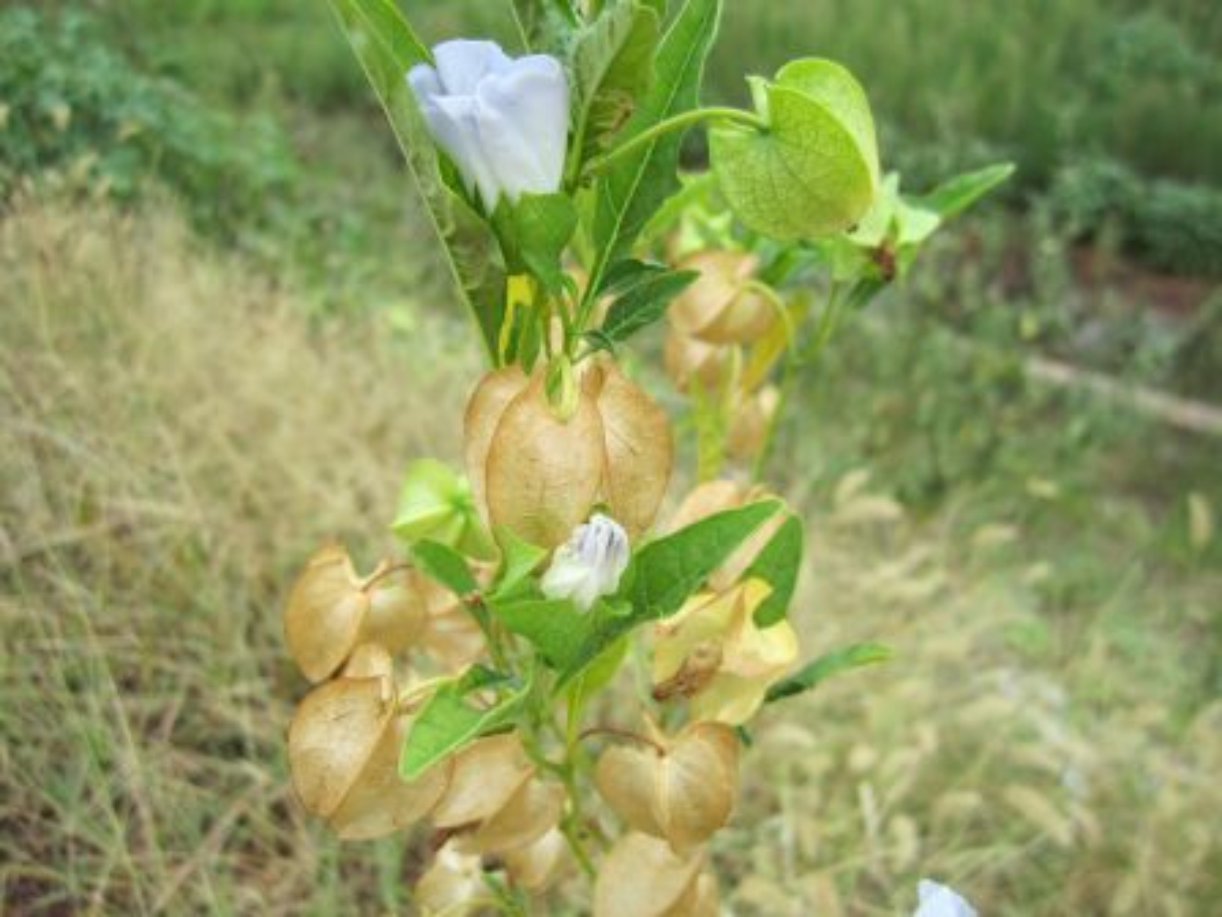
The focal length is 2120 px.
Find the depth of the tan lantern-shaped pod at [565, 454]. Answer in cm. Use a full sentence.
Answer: Measured from the camera, the tan lantern-shaped pod at [565, 454] is 29.6 centimetres away.
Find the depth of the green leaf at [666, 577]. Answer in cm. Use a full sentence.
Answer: Measured from the camera, the green leaf at [666, 577] is 32.5 centimetres away.
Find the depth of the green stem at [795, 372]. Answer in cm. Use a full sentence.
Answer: Measured from the camera, the green stem at [795, 372] is 41.3 centimetres away.
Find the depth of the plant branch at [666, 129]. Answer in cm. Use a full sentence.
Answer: Measured from the camera, the plant branch at [666, 129] is 30.0 centimetres away.
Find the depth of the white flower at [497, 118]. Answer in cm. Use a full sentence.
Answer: Measured from the camera, the white flower at [497, 118] is 28.4 centimetres away.
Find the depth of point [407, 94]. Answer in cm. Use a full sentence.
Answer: Measured from the camera, point [407, 94] is 29.2 centimetres away.
